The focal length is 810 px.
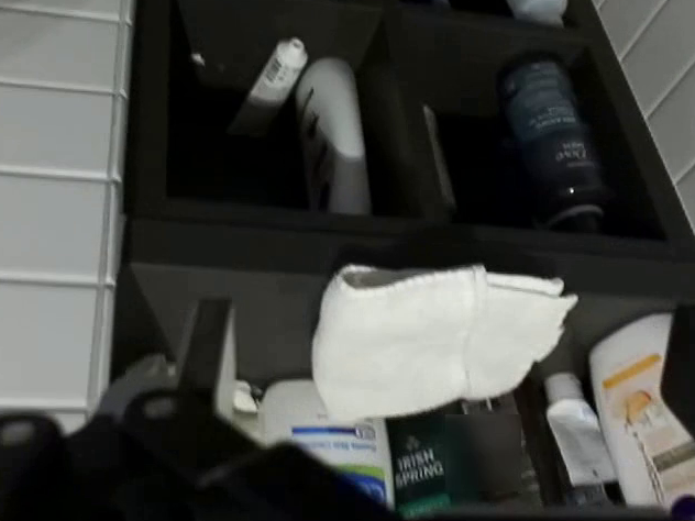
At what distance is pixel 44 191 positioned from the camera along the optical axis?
46.6cm

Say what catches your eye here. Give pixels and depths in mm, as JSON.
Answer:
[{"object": "folded white cloth", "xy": [423, 345], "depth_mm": 556}]

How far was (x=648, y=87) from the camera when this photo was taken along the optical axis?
0.732m

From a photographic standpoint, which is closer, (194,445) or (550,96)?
(194,445)

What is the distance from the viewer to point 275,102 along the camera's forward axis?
761mm

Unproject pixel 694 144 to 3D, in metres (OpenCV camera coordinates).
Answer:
(0.281, -0.094, 0.670)

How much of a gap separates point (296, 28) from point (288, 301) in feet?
0.940

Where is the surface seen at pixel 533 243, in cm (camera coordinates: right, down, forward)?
(13.6, -1.3, 60.0)

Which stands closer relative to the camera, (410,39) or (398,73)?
(398,73)

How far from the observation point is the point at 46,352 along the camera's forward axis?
0.411 m

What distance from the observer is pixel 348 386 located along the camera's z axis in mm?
584

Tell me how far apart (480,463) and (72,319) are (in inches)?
14.56

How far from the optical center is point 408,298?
518 mm

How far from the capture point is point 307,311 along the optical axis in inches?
21.98

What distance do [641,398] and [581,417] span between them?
0.084m

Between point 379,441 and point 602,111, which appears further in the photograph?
point 602,111

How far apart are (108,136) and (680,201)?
18.09 inches

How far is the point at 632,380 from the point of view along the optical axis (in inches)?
24.02
